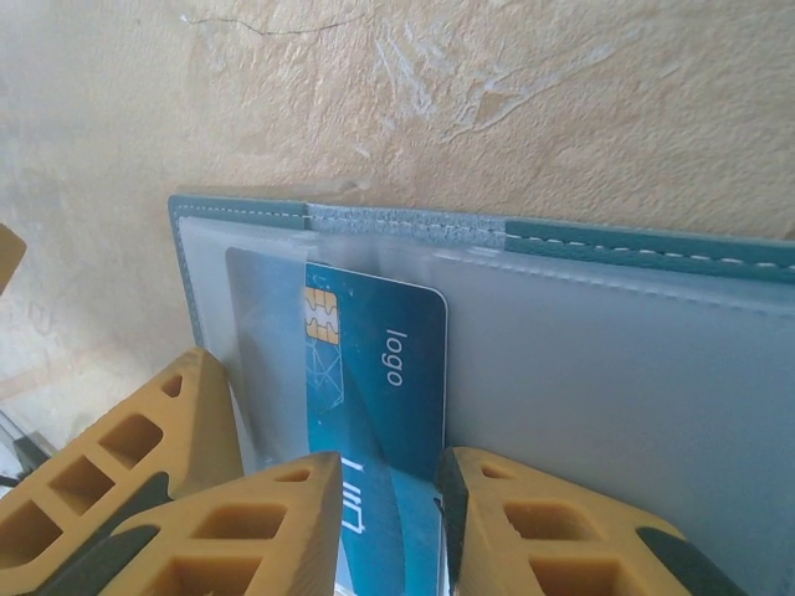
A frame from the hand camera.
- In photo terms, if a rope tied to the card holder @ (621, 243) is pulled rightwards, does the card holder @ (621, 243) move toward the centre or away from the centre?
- away from the centre
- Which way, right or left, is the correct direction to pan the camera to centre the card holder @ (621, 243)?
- right
